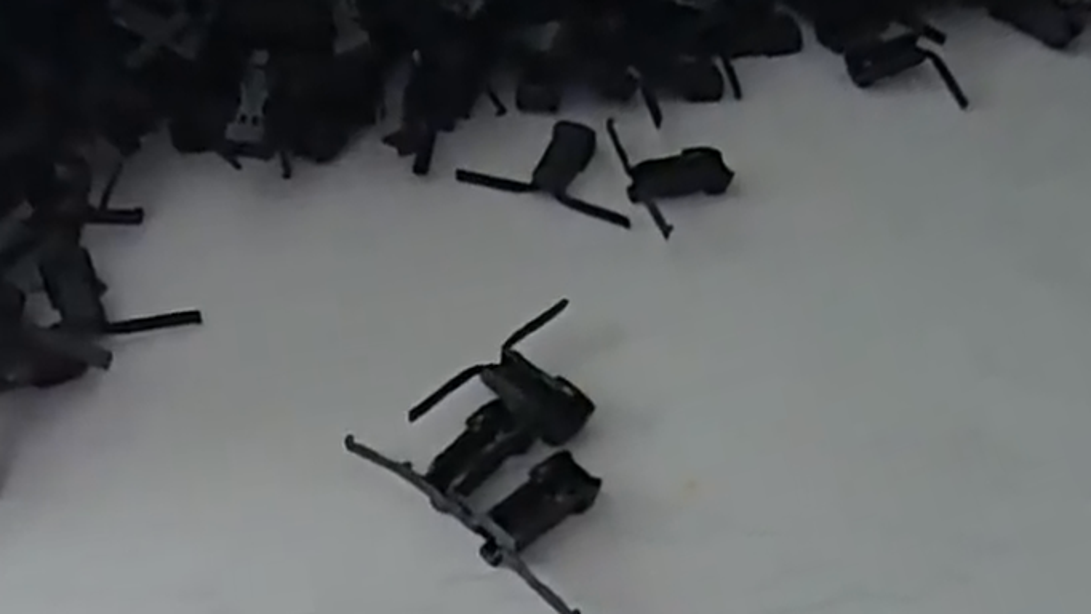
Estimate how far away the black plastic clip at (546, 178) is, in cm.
54.5
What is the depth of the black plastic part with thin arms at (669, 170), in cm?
54.1
